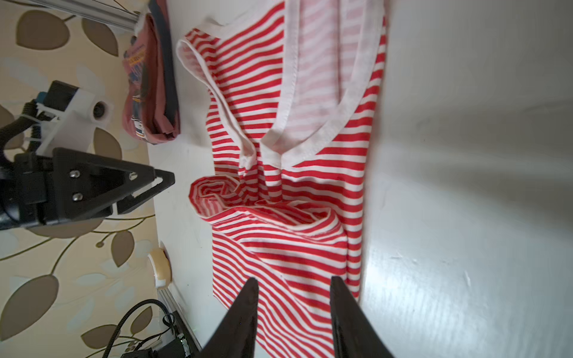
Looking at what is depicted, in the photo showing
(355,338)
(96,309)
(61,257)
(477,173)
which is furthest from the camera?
(96,309)

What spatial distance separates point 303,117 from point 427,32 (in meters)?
0.091

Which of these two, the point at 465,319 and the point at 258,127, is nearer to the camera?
the point at 465,319

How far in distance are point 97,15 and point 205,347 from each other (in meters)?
0.779

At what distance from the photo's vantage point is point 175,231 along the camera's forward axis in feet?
1.644

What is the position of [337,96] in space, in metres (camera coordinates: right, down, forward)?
(0.036, -0.054, 0.146)

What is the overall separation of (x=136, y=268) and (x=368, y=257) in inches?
33.13

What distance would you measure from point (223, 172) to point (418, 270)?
0.729ft

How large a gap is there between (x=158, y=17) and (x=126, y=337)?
3.094 feet

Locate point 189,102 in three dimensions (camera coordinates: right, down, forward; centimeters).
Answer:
(-16.7, -11.6, 33.6)

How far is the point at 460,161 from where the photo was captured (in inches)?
4.19

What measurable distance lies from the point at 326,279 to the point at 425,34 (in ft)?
0.551

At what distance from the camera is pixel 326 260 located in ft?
0.537

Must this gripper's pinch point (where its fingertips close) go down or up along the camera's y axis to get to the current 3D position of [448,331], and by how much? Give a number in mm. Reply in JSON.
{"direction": "down", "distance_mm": 36}

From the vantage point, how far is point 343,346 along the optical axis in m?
0.075

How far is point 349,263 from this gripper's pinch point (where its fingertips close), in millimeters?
76

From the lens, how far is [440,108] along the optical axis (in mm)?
109

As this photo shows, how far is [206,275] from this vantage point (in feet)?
1.263

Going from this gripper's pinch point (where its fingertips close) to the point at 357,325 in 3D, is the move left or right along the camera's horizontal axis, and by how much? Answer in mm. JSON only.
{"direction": "right", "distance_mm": 22}

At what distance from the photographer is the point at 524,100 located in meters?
0.089

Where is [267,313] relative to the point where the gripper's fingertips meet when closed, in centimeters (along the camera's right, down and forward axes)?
(-2.5, 9.0, 12.4)

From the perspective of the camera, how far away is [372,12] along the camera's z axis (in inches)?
4.89

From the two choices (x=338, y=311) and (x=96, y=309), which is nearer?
(x=338, y=311)

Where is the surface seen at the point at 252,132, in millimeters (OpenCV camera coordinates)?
(-40, -44, 216)

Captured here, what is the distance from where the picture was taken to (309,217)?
0.163 metres

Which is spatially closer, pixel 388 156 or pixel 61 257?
pixel 388 156

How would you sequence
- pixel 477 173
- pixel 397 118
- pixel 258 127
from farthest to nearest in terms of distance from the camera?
pixel 258 127
pixel 397 118
pixel 477 173
